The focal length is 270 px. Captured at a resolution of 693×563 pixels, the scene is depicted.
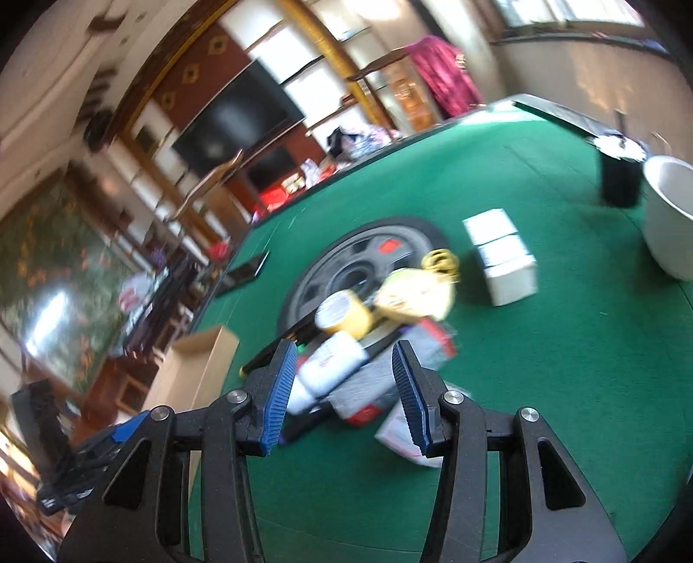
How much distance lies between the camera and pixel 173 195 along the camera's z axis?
2.403m

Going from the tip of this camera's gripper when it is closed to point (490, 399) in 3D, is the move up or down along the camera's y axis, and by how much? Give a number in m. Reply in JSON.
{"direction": "down", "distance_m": 0.037}

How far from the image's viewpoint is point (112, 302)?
2.215 metres

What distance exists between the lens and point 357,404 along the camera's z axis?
6.46 inches

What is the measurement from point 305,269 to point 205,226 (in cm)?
280.6

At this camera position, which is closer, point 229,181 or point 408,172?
point 408,172

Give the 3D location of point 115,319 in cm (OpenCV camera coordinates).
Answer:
(-253.6, 41.0, 218.0)

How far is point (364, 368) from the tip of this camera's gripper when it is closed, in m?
0.062

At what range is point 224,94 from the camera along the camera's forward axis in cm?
163.6

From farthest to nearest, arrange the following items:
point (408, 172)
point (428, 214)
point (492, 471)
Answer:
point (408, 172) → point (428, 214) → point (492, 471)

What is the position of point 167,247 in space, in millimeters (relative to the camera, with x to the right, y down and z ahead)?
(-2314, -481, 2991)

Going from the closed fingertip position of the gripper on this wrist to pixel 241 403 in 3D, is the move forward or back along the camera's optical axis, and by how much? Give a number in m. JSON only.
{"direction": "back", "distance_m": 0.057}

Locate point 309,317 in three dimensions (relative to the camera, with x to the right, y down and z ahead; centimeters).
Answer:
(-3.4, 3.5, 27.6)

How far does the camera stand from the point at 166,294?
1.534m

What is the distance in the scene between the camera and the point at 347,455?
167 mm

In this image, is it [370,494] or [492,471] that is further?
[370,494]

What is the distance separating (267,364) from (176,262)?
6.124ft

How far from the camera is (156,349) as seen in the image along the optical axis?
157.4 cm

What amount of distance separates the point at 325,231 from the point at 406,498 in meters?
0.400

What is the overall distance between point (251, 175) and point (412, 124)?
1759mm

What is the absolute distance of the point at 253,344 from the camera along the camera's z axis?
339mm

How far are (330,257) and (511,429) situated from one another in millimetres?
326

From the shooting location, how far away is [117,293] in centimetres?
230.0

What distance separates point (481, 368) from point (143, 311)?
190.0 cm

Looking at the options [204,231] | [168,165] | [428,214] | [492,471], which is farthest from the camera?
[204,231]

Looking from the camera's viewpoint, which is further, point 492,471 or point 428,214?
point 428,214

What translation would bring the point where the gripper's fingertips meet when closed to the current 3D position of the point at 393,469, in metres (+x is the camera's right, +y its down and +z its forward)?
(0.032, 0.086, 0.013)
